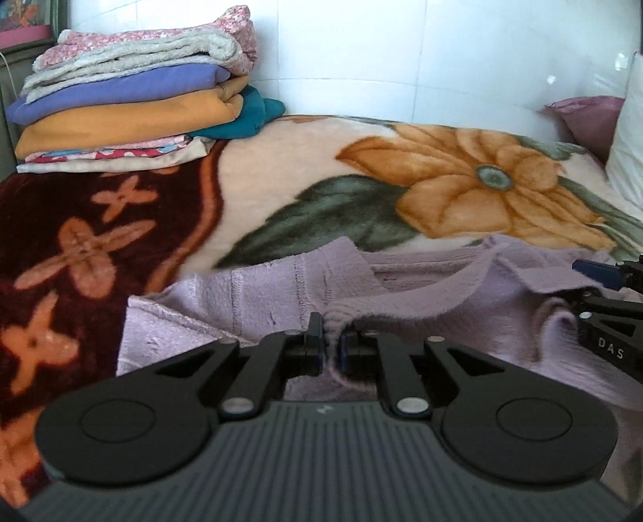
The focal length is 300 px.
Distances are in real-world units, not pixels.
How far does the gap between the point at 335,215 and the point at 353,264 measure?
0.395ft

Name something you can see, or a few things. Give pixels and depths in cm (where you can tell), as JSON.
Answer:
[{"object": "white pillow", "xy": [627, 152]}, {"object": "purple pillow", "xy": [582, 117]}, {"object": "lilac knitted sweater", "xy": [442, 304]}, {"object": "white tiled wall", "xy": [402, 48], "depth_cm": 55.7}, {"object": "floral blanket", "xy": [281, 169], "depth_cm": 39.8}]

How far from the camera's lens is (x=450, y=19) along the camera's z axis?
506 mm

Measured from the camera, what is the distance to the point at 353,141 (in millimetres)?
467

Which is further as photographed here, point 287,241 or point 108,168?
point 108,168

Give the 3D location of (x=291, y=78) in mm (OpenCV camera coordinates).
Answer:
(-76, -375, 583)

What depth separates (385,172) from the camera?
42.1cm

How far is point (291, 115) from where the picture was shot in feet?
1.81

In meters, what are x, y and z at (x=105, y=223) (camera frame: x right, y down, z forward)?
(-0.265, -0.030, 0.289)

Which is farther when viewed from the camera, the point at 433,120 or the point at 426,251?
the point at 433,120

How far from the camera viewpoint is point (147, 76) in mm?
332

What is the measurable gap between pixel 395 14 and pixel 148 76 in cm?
52.0

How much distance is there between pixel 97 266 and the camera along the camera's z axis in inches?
8.85

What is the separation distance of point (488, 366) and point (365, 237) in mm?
234

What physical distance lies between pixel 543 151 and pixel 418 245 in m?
0.51

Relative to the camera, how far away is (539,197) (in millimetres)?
411

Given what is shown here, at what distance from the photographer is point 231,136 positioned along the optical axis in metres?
0.43

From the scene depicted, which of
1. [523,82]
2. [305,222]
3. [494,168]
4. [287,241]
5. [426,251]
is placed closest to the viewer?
[426,251]
